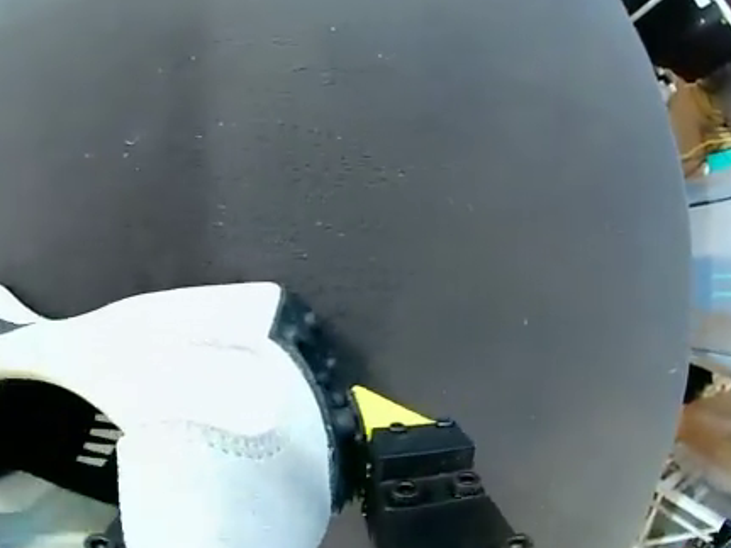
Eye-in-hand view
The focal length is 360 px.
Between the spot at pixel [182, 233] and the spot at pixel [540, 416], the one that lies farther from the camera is the spot at pixel [540, 416].
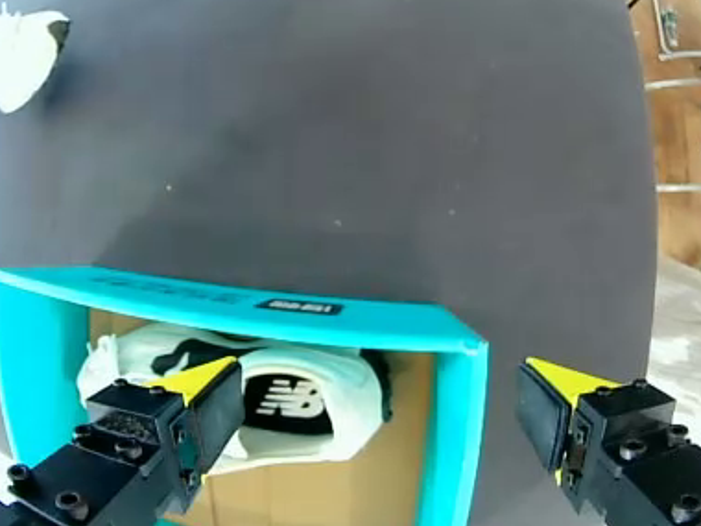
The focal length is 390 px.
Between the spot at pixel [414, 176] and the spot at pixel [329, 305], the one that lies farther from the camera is the spot at pixel [414, 176].
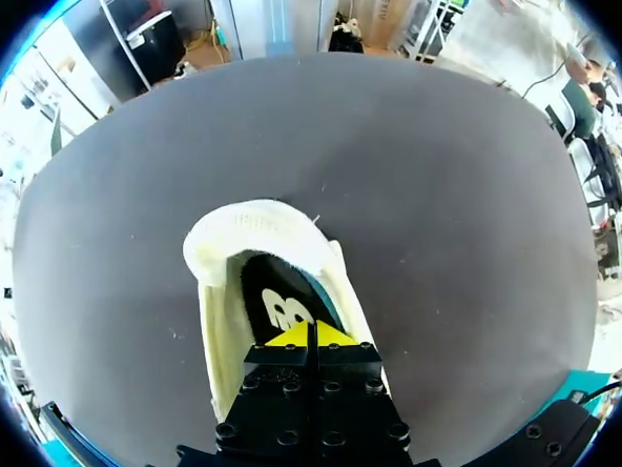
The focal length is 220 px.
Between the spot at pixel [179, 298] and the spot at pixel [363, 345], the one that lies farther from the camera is the spot at pixel [179, 298].
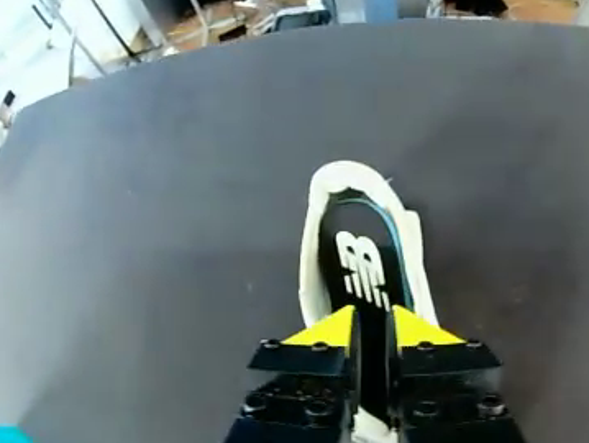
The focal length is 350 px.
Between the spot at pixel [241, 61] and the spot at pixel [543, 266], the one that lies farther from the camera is the spot at pixel [241, 61].
